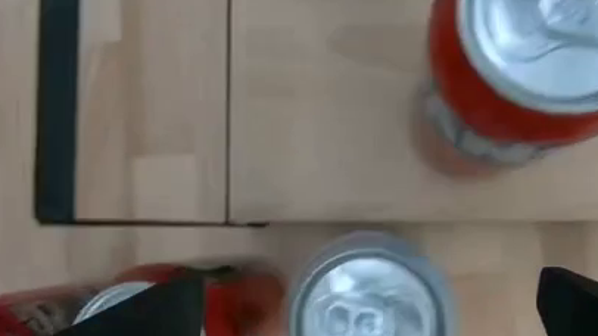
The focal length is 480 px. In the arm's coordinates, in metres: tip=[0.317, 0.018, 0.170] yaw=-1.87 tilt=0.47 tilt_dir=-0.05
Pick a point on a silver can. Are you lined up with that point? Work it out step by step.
Silver can: pixel (370, 314)
Where the gripper would land: (382, 272)
Offset right in the picture: about -0.004 m
Offset up in the picture: about -0.014 m
Picture right, in the arm's axes = (cos(yaw), sin(yaw)) = (cos(-1.87), sin(-1.87)) = (-0.295, -0.956)
Picture up, in the arm's axes = (-sin(yaw), cos(yaw)) = (0.956, -0.295)
Move = offset right * picture right + offset up * picture up = -0.004 * (-0.295, -0.956) + (-0.014) * (0.956, -0.295) = (-0.012, 0.008) m
New position = tip + move = (0.317, 0.018) + (-0.012, 0.008) = (0.305, 0.026) m
Distance to move = sqrt((-0.012)^2 + 0.008^2) = 0.014 m
Lined up (within 0.02 m)? 0.014 < 0.02, so yes
